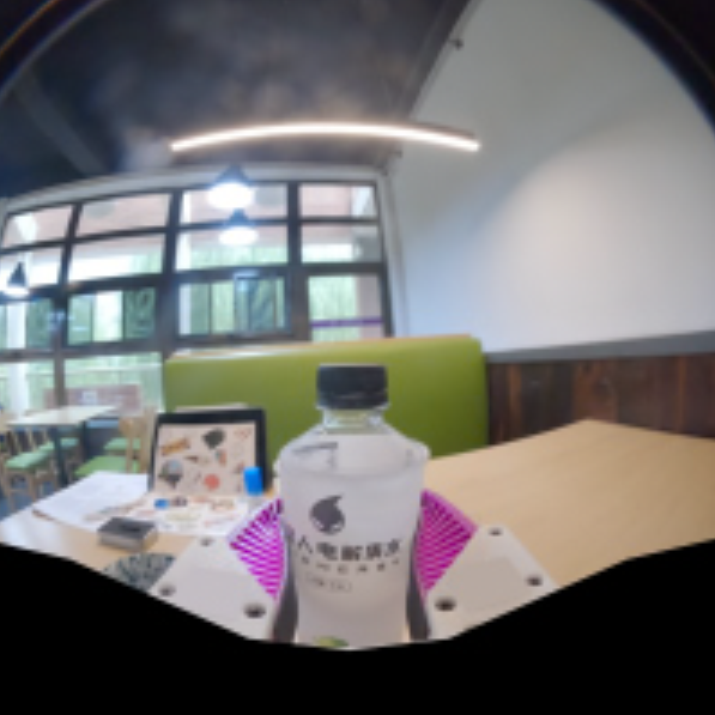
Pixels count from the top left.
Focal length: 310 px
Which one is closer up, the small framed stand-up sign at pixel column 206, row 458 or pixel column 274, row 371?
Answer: small framed stand-up sign at pixel column 206, row 458
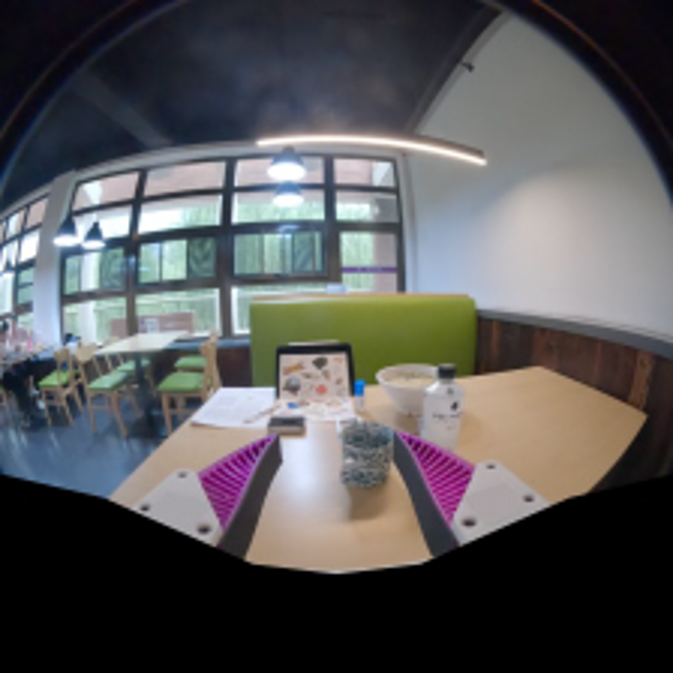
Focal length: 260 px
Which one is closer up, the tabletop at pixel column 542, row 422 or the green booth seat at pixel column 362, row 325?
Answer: tabletop
